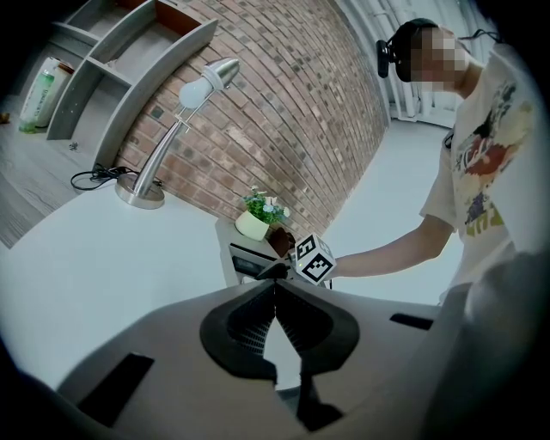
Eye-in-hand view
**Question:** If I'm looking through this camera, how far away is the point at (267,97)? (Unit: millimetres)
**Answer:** 448 mm

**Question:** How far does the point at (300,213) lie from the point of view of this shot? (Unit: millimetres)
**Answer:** 870 mm

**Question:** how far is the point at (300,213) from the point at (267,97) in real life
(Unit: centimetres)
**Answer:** 68 cm

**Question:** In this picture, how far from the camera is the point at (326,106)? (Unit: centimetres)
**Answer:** 59 cm

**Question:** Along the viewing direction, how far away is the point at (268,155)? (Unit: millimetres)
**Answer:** 579 mm

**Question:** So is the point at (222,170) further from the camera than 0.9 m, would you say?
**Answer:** no

